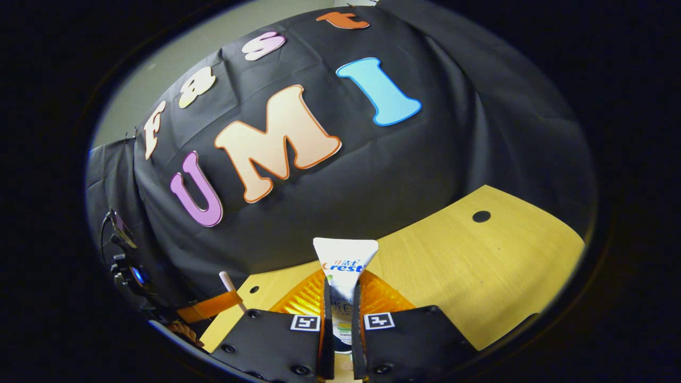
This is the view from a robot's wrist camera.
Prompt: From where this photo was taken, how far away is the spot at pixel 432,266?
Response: about 31.7 cm

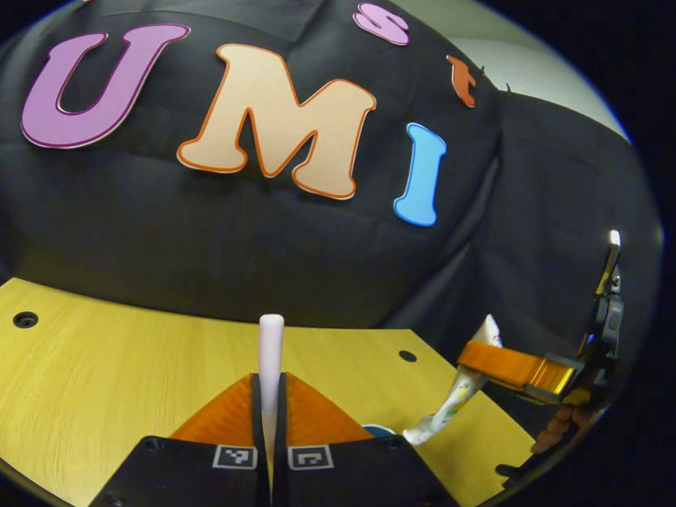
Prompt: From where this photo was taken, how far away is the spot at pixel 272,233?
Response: about 49.0 cm

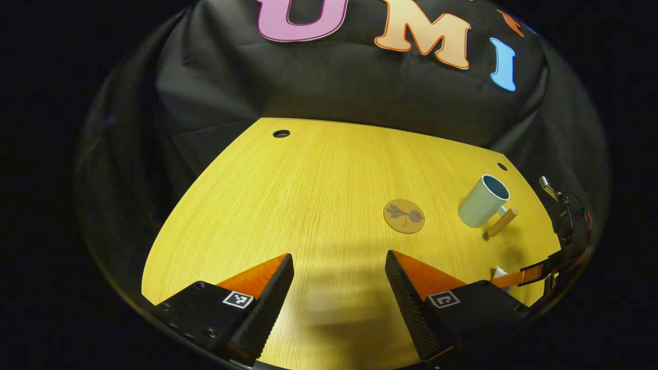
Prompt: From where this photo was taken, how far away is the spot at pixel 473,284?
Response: about 6.0 cm

